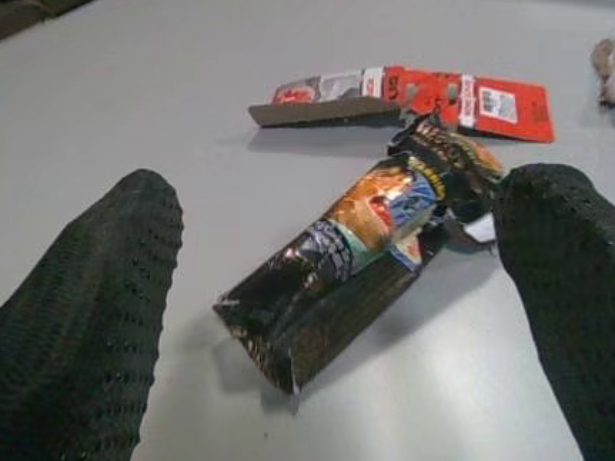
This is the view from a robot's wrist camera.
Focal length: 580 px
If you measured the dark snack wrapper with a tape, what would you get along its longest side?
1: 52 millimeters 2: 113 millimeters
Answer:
2: 113 millimeters
